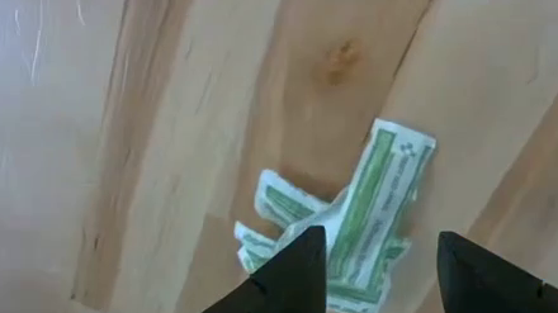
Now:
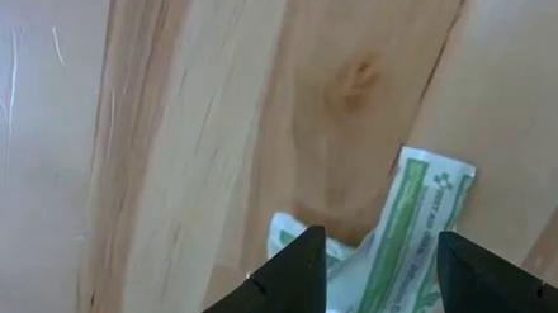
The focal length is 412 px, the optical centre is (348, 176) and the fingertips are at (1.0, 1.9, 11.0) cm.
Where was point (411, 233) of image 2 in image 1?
[378, 191]
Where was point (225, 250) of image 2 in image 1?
[216, 201]
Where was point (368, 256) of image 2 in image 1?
[340, 210]
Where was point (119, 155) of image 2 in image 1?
[129, 110]
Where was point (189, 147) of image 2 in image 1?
[191, 108]
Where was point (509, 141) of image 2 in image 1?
[465, 119]
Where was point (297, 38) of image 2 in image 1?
[291, 19]
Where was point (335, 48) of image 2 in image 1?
[323, 31]
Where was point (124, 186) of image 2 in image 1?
[131, 141]
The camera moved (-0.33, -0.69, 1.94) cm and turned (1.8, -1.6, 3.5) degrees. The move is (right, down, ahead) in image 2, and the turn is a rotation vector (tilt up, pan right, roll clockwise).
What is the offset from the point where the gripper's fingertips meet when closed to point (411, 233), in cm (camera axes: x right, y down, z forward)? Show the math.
In image 1: (378, 191)
Lens distortion: small
With the camera's turn undone = (378, 191) rotated by (-1.8, 1.6, -3.5) degrees = (391, 202)
Parallax in y = 202 - 233 = -31 px
Pixels from centre = 202 - 176 = 26 px
Depth = (focal length * move down - pixels from centre * move ahead) / parallax = (412 * (-0.69) - 26 * 1.94) / (-31) = (-284.28 - 50.44) / (-31) = -334.72 / (-31) = 10.8 cm
Right of the camera = (x - centre x) * depth / focal length = (411 - 348) * 10.8 / 412 = 1.7 cm
Down from the camera = (y - centre y) * depth / focal length = (233 - 176) * 10.8 / 412 = 1.5 cm
Offset = (right, down, depth) - fingertips = (1.7, 1.5, 10.8) - (1.0, 1.9, 11.0) = (0.7, -0.4, -0.2) cm
Between the fingers? yes
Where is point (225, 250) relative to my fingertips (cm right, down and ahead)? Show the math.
In image 1: (216, 201)
Lens distortion: small
With the camera's turn undone = (216, 201) rotated by (-1.8, 1.6, -3.5) degrees = (230, 221)
Parallax in y = 221 - 250 = -29 px
Pixels from centre = 221 - 176 = 45 px
Depth = (focal length * move down - pixels from centre * move ahead) / parallax = (412 * (-0.69) - 45 * 1.94) / (-29) = (-284.28 - 87.3) / (-29) = -371.58 / (-29) = 12.8 cm
Right of the camera = (x - centre x) * depth / focal length = (225 - 348) * 12.8 / 412 = -3.8 cm
Down from the camera = (y - centre y) * depth / focal length = (250 - 176) * 12.8 / 412 = 2.3 cm
Offset = (right, down, depth) - fingertips = (-3.8, 2.3, 12.8) - (1.0, 1.9, 11.0) = (-4.8, 0.4, 1.8) cm
Between the fingers? no
